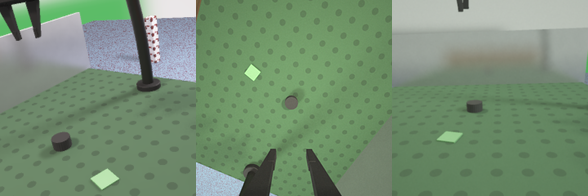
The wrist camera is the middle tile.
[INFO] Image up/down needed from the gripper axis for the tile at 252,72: up
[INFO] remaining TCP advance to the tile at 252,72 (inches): 12
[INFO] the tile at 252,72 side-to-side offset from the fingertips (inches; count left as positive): 6
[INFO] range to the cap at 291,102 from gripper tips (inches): 11
